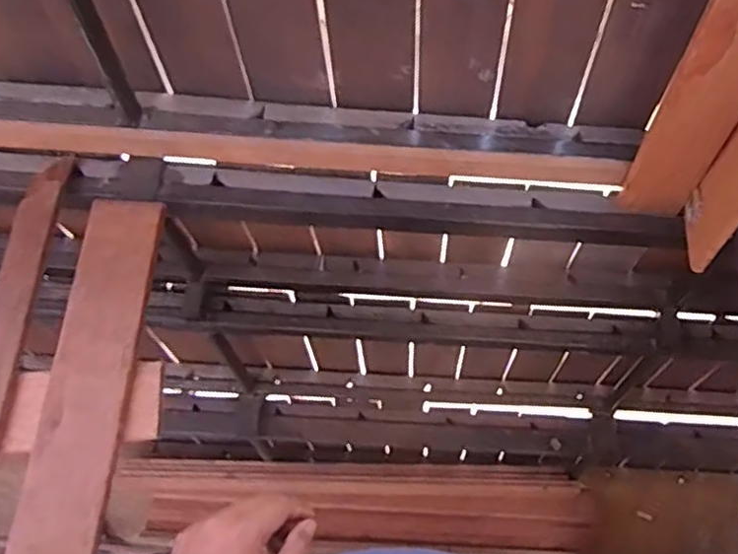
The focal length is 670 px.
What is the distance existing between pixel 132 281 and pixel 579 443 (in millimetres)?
806

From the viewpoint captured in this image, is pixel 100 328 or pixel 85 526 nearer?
pixel 85 526

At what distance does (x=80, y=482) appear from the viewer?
21.65 inches

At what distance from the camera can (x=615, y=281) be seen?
814 millimetres

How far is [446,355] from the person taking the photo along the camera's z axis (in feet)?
3.516

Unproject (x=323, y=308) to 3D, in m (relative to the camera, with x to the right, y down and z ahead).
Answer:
(-0.055, 0.040, 0.877)

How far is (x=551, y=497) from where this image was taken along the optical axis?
4.157 feet

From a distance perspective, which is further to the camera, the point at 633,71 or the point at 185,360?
the point at 185,360

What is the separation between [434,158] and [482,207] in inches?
2.65

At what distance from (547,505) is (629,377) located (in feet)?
1.369

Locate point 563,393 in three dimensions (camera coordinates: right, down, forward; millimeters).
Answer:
(325, 194, 1088)

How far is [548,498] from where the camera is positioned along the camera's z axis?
126.7cm

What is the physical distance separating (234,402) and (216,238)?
1.310 feet

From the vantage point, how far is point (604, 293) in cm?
82.5

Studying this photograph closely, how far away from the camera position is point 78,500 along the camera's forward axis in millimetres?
546

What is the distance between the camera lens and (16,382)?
0.598 meters

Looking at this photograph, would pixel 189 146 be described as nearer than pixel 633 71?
No

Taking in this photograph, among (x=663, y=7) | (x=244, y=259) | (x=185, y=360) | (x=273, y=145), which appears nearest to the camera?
(x=663, y=7)

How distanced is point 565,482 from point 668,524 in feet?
0.814

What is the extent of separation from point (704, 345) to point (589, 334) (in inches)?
5.78

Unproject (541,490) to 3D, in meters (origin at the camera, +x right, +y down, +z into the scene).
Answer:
(0.335, 0.411, 1.270)

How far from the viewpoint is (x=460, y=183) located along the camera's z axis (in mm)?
662

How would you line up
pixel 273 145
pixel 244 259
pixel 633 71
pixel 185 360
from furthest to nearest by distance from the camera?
1. pixel 185 360
2. pixel 244 259
3. pixel 273 145
4. pixel 633 71
